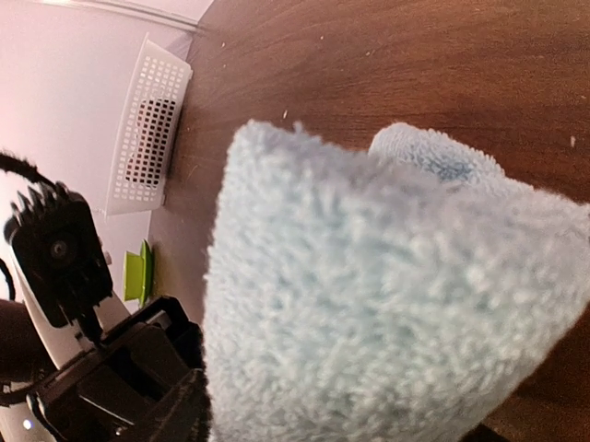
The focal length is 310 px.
Input: Depth reading at pixel (234,86)?
Output: ~285 millimetres.
Input: Say whether pixel (153,219) is located less than 300 millimetres from the camera that shot this.
Output: No.
Input: Is pixel (239,24) nearer the camera than pixel (359,17) is?
Output: No.
Input: What's the camera depth reading for pixel (117,50)?
Output: ~610 millimetres.
Input: Depth-wise, pixel (412,22) or pixel (188,419): which comes first?
Output: Pixel (188,419).
Input: Give an estimate of the distance between pixel (153,219) and pixel (117,50).
Output: ~443 millimetres.
